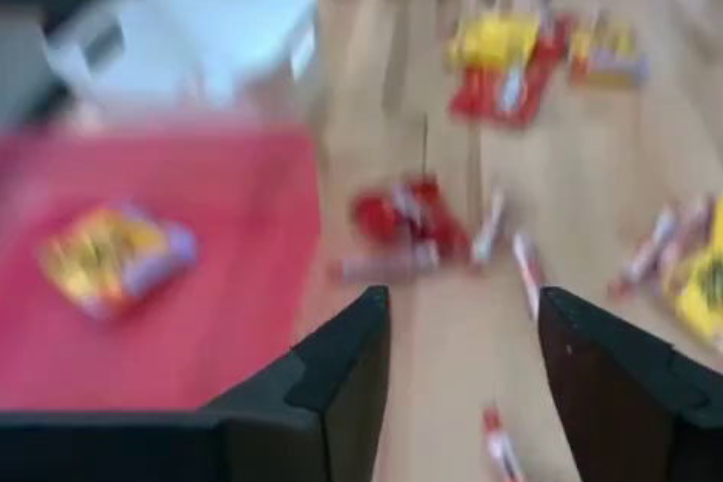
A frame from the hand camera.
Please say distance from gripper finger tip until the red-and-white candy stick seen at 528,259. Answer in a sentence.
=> Distance from the claw tips to the red-and-white candy stick seen at 528,259 is estimated at 21.6 cm.
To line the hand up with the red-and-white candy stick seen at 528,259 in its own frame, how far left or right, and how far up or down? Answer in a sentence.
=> In the gripper frame, pointing the fingers straight at the red-and-white candy stick seen at 528,259 calls for a shift of 5.7 cm to the right and 7.6 cm down.
